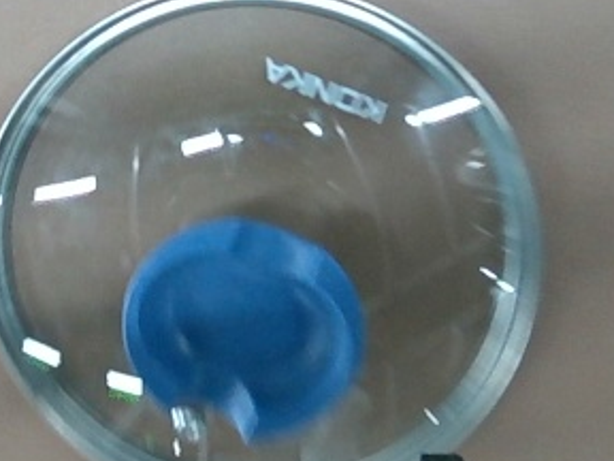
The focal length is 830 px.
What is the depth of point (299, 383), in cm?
24.5
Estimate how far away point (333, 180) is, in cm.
24.7
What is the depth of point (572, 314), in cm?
25.3
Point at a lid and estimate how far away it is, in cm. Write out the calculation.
Location: (259, 237)
Edges: (62, 52), (454, 444)
Span in the image = sqrt((454 - 62)^2 + (444 - 52)^2) = 554 px
Physical span ≈ 17.4 cm
Depth = focal length * physical span / span in the image = 830 * 17.4 / 554 = 26.1 cm
